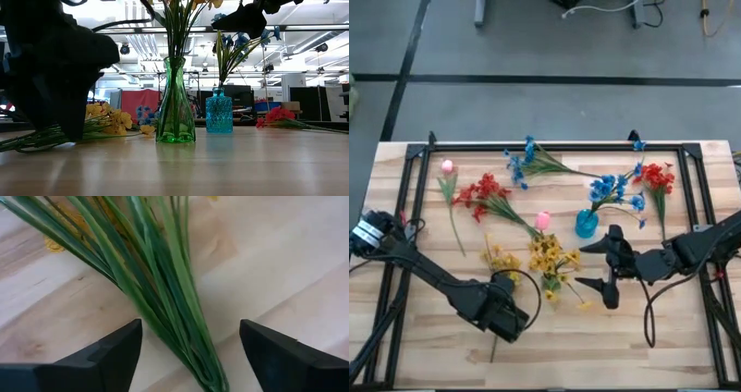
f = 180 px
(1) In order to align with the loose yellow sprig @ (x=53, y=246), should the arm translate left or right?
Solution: left
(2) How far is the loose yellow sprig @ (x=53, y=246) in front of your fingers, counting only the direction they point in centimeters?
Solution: ~0.8 centimetres
